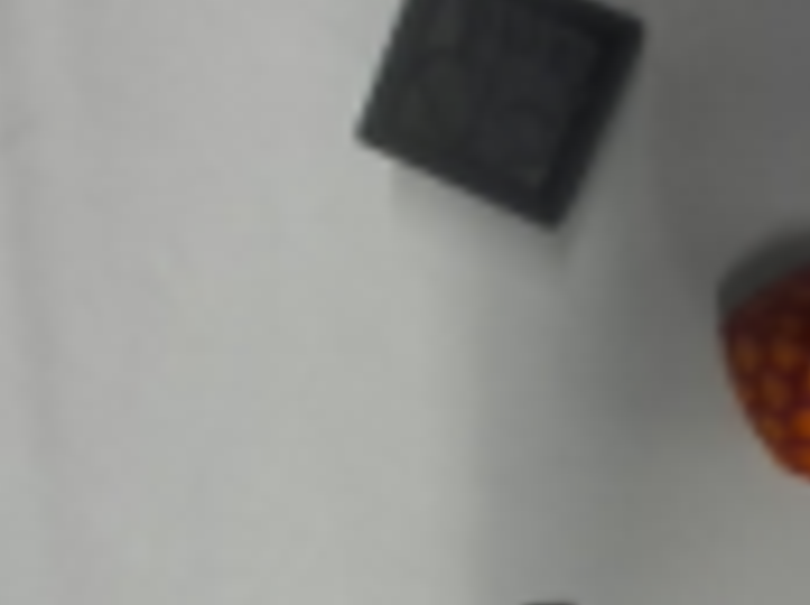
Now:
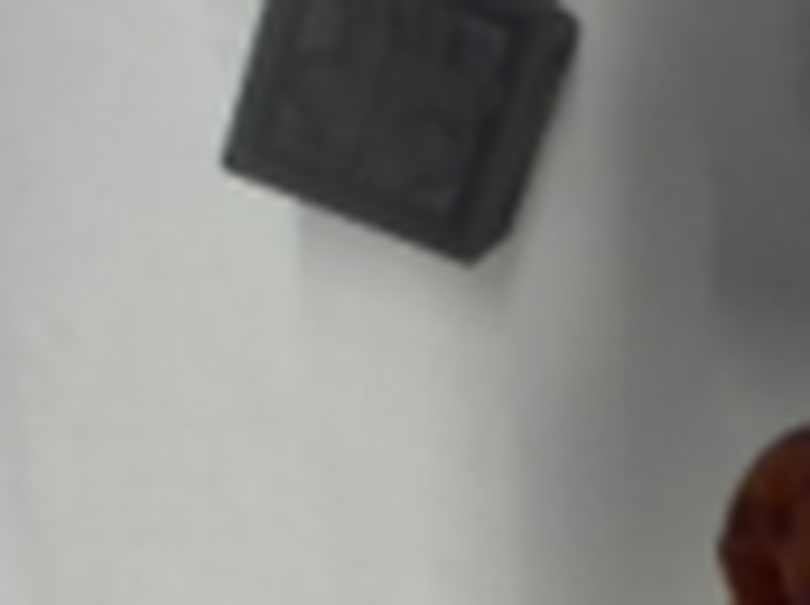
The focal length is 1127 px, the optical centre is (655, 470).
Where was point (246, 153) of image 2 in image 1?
[378, 129]
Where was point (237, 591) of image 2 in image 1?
[319, 493]
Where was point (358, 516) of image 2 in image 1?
[427, 435]
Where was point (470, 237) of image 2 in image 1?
[551, 206]
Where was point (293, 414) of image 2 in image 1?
[378, 344]
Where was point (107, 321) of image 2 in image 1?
[224, 256]
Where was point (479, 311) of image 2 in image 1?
[548, 268]
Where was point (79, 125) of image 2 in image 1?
[214, 88]
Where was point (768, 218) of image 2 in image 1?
[791, 203]
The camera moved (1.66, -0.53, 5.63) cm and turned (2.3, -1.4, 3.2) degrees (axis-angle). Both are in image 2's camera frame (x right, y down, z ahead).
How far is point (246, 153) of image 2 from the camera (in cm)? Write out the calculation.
In image 1: (378, 129)
Lens distortion: small
With the camera's turn undone = (378, 129) rotated by (-2.3, 1.4, -3.2) degrees = (393, 195)
Shift in x = 393 - 246 = 147 px
Pixels from centre = 393 - 655 = -262 px
Depth = (focal length * move right - pixels from centre * move ahead) / shift = (1127 * 1.66 - (-262) * 5.63) / 147 = (1870.82 - (-1475.06)) / 147 = 3345.88 / 147 = 22.8 cm
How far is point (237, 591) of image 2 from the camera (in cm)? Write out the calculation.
In image 1: (319, 493)
Lens distortion: small
With the camera's turn undone = (319, 493) rotated by (-2.3, 1.4, -3.2) degrees = (351, 556)
Shift in x = 351 - 237 = 114 px
Pixels from centre = 351 - 655 = -304 px
Depth = (focal length * move right - pixels from centre * move ahead) / shift = (1127 * 1.66 - (-304) * 5.63) / 114 = (1870.82 - (-1711.52)) / 114 = 3582.34 / 114 = 31.4 cm
